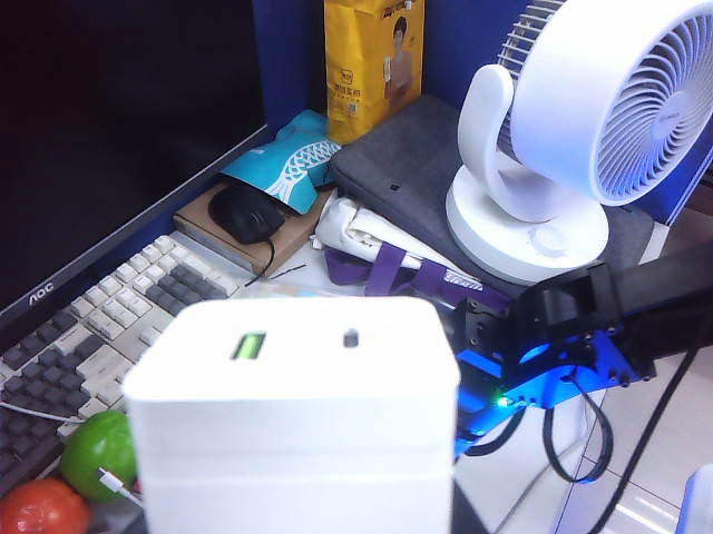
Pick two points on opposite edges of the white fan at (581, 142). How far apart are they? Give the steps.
True span ≈ 23.9 cm
Edges: (459, 142), (693, 142)
Span in pixels = 693 - 459 = 234 px
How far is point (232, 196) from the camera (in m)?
0.707
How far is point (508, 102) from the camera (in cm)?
49.5
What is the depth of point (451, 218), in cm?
64.0
